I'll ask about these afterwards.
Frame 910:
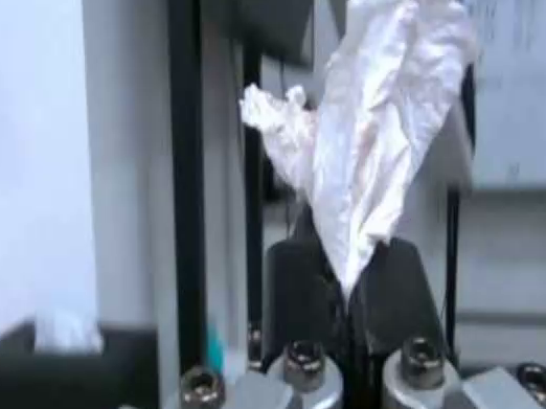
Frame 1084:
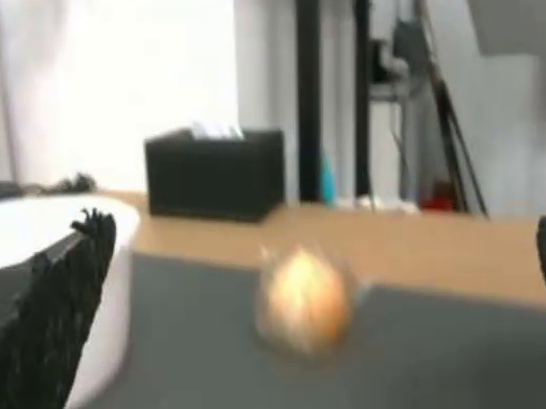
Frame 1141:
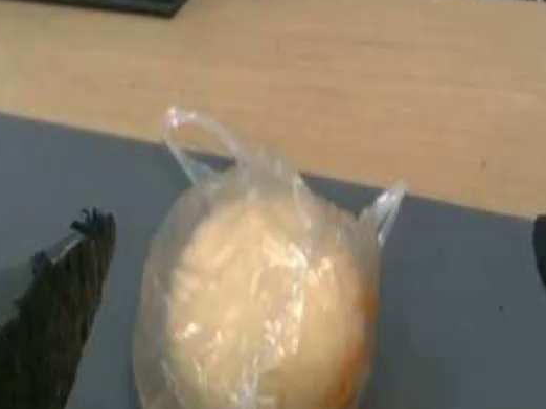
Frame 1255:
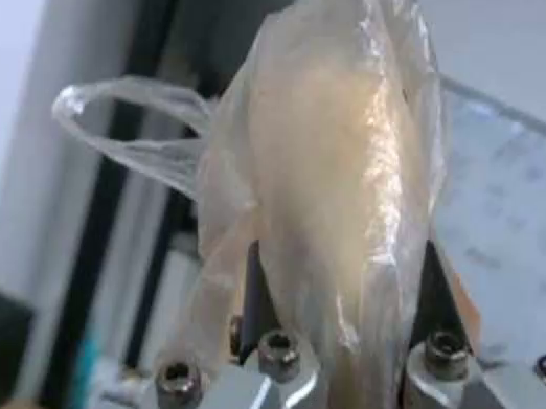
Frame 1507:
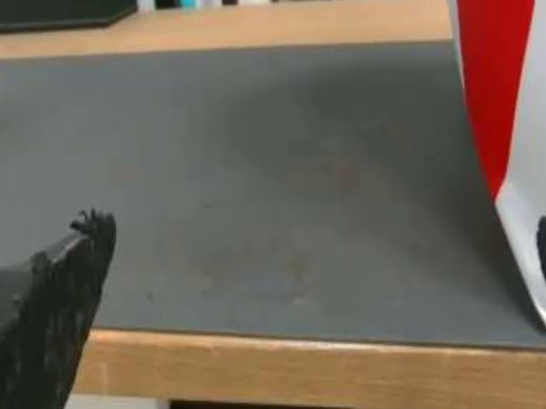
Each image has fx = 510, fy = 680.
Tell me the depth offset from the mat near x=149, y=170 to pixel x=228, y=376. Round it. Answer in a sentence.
I'd say -5in.
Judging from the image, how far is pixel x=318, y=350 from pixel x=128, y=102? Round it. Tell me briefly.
~13in
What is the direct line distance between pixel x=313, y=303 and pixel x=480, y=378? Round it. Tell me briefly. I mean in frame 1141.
Just about 3in.
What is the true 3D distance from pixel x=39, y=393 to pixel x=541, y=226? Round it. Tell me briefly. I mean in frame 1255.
approx 102in
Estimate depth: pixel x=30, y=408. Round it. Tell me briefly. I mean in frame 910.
Roughly 23in from the viewpoint.
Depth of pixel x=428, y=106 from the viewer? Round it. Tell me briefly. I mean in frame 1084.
115in, roughly.
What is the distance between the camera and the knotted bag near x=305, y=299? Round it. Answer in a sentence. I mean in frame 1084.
Its depth is about 18in.
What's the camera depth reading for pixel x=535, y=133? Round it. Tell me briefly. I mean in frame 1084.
111in, roughly.
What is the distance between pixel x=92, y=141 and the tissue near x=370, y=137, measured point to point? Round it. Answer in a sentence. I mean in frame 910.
That's roughly 24in.
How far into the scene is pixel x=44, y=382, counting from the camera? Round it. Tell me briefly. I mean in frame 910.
Approximately 23in.
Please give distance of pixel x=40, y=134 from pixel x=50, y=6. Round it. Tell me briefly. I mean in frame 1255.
Best guess: 5in.
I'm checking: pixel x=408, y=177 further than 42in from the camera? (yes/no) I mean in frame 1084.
Yes
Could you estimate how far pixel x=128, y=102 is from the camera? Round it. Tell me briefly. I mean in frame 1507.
Around 19in.
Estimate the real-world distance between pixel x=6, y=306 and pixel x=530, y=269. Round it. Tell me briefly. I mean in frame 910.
107in
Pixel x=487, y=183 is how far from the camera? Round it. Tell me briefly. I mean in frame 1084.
Roughly 117in.
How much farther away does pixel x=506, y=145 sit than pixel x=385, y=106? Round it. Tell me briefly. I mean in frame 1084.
39in.
